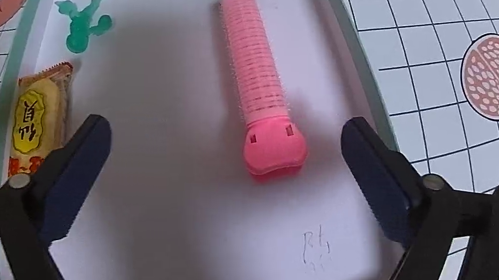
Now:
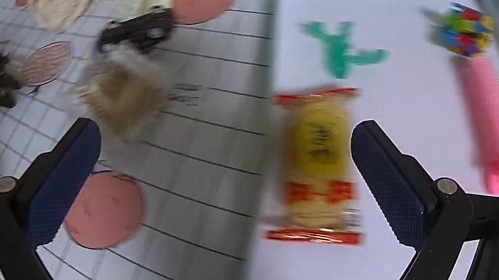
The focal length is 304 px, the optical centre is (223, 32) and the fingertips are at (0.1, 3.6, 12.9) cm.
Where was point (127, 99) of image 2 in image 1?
out of view
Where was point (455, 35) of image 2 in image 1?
out of view
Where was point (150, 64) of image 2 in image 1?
out of view
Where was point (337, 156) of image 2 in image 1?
[35, 133]
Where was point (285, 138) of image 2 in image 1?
[13, 117]
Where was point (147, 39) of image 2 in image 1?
out of view
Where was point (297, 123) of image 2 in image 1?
[18, 104]
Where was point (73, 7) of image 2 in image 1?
out of view
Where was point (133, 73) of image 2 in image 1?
out of view
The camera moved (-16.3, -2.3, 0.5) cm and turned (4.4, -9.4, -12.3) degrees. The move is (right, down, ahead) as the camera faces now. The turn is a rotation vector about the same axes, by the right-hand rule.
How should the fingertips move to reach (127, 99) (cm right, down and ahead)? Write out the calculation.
In image 1: out of view, so can't triangulate
Estimated depth ≈ 20.9 cm
Right of the camera ≈ -6.9 cm
Down from the camera ≈ 4.9 cm
From the fingertips = (right, down, depth) - fingertips = (-6.9, 4.9, 20.9) - (0.1, 3.6, 12.9) = (-7.0, 1.3, 8.0) cm
Would closing now pinch that exact spot? no
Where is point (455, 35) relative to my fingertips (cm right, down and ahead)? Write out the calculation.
In image 1: out of view, so can't triangulate
Estimated depth ≈ 19.6 cm
Right of the camera ≈ 19.1 cm
Down from the camera ≈ 0.2 cm
From the fingertips = (right, down, depth) - fingertips = (19.1, 0.2, 19.6) - (0.1, 3.6, 12.9) = (19.0, -3.4, 6.7) cm
Would closing now pinch that exact spot? no
